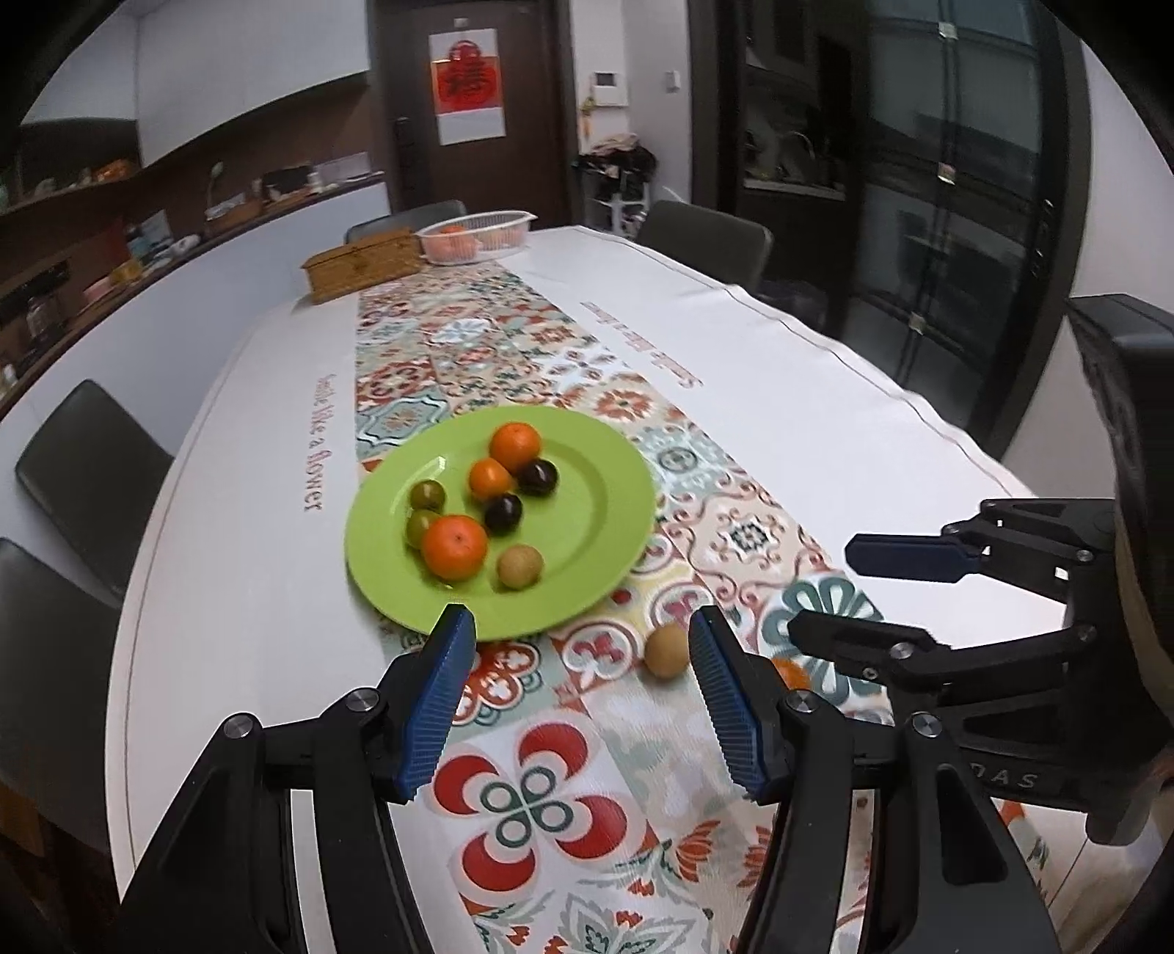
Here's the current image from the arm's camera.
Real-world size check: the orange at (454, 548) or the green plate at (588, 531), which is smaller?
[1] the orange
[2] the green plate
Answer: [1]
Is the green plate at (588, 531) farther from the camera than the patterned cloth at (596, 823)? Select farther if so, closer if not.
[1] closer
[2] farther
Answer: [2]
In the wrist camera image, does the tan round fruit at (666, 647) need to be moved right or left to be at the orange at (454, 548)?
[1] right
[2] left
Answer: [2]
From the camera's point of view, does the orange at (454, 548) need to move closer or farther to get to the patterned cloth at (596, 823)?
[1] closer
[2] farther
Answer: [1]
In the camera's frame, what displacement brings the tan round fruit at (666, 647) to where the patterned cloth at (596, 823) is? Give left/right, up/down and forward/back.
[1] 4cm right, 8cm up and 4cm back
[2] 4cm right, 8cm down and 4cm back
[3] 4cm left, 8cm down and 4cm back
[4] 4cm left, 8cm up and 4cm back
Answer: [3]
